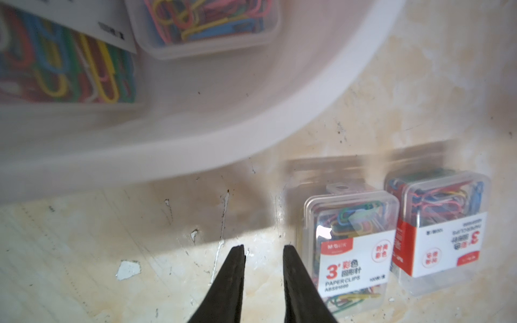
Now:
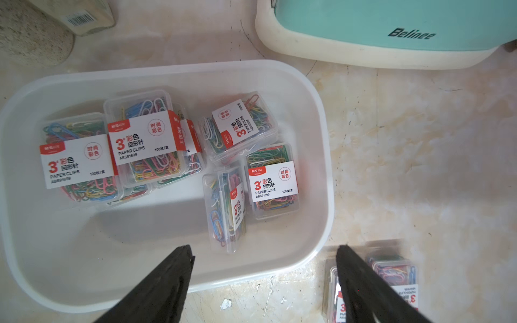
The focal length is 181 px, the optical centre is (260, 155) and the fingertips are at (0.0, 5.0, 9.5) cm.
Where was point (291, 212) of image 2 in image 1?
[250, 46]
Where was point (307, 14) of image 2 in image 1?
out of view
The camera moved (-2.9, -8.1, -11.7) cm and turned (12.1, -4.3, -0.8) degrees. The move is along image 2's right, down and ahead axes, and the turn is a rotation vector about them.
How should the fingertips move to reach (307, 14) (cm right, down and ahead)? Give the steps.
Match in image 1: out of view, so can't triangulate
Depth by eye ≈ 15.1 cm
Right of the camera ≈ 4.0 cm
Down from the camera ≈ -11.1 cm
Offset = (right, down, depth) − fingertips = (4.0, -11.1, 15.1) − (0.0, 5.0, 9.5) = (4.0, -16.1, 5.6) cm
Between the fingers? no
